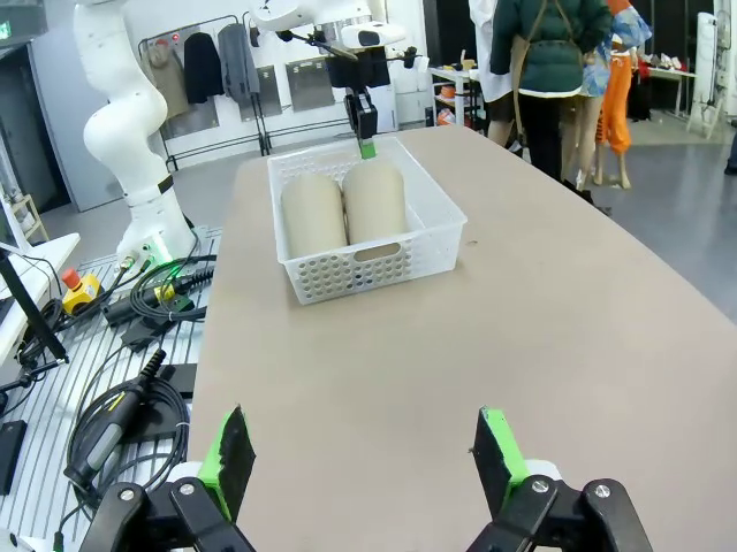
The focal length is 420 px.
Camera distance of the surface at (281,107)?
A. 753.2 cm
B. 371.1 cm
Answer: B
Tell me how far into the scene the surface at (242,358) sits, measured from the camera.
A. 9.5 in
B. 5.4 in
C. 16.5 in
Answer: C
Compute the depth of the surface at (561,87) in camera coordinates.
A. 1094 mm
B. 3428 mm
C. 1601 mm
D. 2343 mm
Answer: C
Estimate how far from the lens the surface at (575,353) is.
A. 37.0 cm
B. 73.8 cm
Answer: A
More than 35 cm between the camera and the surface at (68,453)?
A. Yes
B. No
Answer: A
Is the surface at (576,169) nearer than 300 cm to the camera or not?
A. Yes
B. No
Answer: A
